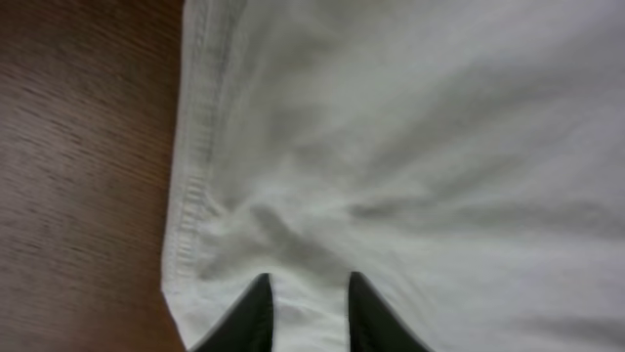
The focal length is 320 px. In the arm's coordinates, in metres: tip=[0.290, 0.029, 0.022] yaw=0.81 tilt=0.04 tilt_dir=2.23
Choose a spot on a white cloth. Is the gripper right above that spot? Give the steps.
White cloth: at (400, 140)
Going straight down, the gripper lands at: (311, 229)
Error right in the image ~ 0.031 m
Error up in the image ~ 0.036 m
Image right, in the arm's axes = (cos(yaw), sin(yaw)) = (cos(0.81), sin(0.81)) = (0.689, 0.724)
Image up, in the arm's axes = (-sin(yaw), cos(yaw)) = (-0.724, 0.689)
Move = error right * image right + error up * image up = 0.031 * (0.689, 0.724) + 0.036 * (-0.724, 0.689) = (-0.005, 0.047) m
New position = tip + move = (0.290, 0.029) + (-0.005, 0.047) = (0.285, 0.076) m
Length of the move = sqrt((-0.005)**2 + 0.047**2) = 0.047 m
Lined up (within 0.02 m)? 0.047 >= 0.02, so no
